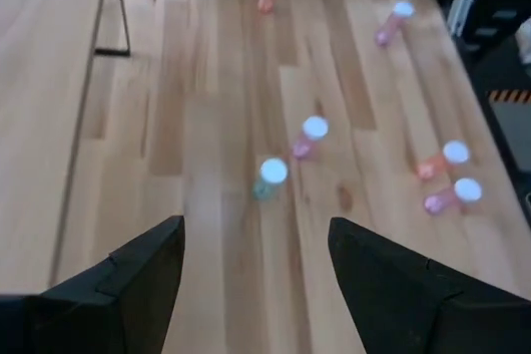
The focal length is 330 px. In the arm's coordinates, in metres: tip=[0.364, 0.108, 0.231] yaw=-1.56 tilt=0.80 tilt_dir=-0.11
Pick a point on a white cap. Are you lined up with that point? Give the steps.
White cap: pixel (468, 190)
Spot straight below the gripper: (213, 298)
Error right in the picture ≈ 0.270 m
Error up in the picture ≈ 0.108 m
Picture right, in the arm's axes = (cos(yaw), sin(yaw)) = (cos(-1.56), sin(-1.56)) = (0.011, -1.000)
Picture up, in the arm's axes = (-sin(yaw), cos(yaw)) = (1.000, 0.011)
Move = error right × picture right + error up × picture up = 0.270 × (0.011, -1.000) + 0.108 × (1.000, 0.011) = (0.111, -0.269) m
Target = tip + move = (0.364, 0.108) + (0.111, -0.269) = (0.475, -0.161) m
Length of the move = √(0.111² + (-0.269)²) = 0.291 m
Lined up (within 0.02 m)? 0.291 ≥ 0.02, so no
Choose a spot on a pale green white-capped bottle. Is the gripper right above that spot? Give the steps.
Pale green white-capped bottle: pixel (273, 177)
Spot straight below the gripper: (213, 298)
Error right in the picture ≈ 0.050 m
Error up in the picture ≈ 0.107 m
Picture right, in the arm's axes = (cos(yaw), sin(yaw)) = (cos(-1.56), sin(-1.56)) = (0.011, -1.000)
Picture up, in the arm's axes = (-sin(yaw), cos(yaw)) = (1.000, 0.011)
Move = error right × picture right + error up × picture up = 0.050 × (0.011, -1.000) + 0.107 × (1.000, 0.011) = (0.108, -0.049) m
Target = tip + move = (0.364, 0.108) + (0.108, -0.049) = (0.472, 0.059) m
Length of the move = √(0.108² + (-0.049)²) = 0.119 m
Lined up (within 0.02 m)? 0.119 ≥ 0.02, so no
